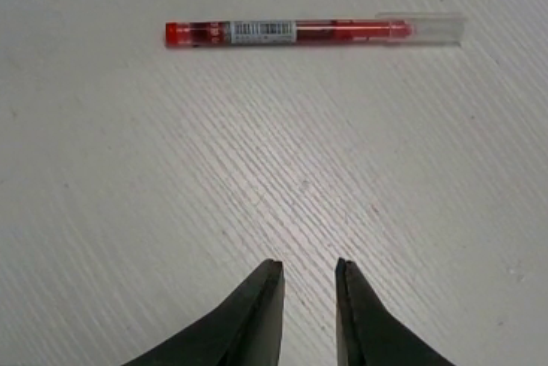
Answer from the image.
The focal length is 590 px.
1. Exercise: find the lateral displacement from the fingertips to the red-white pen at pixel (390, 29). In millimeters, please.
right by 33 mm
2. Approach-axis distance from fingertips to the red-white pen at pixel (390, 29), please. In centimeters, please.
16.3 cm
